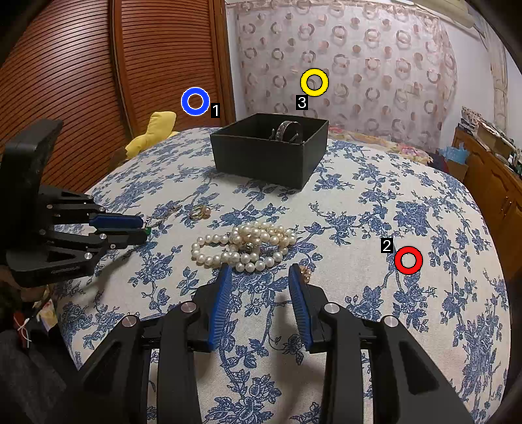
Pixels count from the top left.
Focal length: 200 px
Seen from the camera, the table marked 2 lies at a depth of 14.3 cm.
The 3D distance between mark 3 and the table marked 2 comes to 209.3 cm.
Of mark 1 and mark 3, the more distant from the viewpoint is mark 3.
